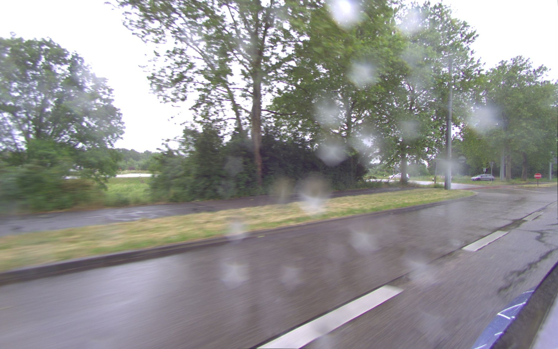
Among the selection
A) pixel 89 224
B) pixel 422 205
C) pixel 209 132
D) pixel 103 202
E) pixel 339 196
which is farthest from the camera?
pixel 339 196

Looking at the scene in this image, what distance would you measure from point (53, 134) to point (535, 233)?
42153 millimetres

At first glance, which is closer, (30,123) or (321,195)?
(321,195)

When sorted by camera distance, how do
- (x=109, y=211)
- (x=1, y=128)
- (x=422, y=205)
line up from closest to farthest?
(x=109, y=211)
(x=422, y=205)
(x=1, y=128)

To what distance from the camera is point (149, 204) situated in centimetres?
1153

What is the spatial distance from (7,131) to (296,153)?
141 ft

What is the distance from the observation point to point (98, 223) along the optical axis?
7462 millimetres

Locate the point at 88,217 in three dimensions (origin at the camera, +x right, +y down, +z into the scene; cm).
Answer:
(-554, 132, 855)

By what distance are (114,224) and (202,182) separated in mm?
7016

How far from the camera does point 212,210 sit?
10.2m

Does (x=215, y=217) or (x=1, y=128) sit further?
(x=1, y=128)

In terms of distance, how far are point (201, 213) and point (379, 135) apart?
55.0ft

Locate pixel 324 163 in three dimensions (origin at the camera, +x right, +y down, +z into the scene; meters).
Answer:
(3.76, -0.56, 22.16)

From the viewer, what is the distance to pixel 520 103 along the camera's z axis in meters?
37.2

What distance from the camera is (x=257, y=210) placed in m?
10.1

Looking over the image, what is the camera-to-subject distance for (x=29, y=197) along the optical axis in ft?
30.3

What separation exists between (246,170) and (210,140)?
257cm

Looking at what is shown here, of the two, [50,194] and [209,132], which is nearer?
[50,194]

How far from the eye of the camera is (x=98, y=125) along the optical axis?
42.5 meters

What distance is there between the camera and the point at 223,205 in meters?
12.1

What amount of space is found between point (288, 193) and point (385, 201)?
6096 millimetres

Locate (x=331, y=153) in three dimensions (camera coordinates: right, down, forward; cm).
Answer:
(433, -131, 2233)

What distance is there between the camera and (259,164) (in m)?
16.9
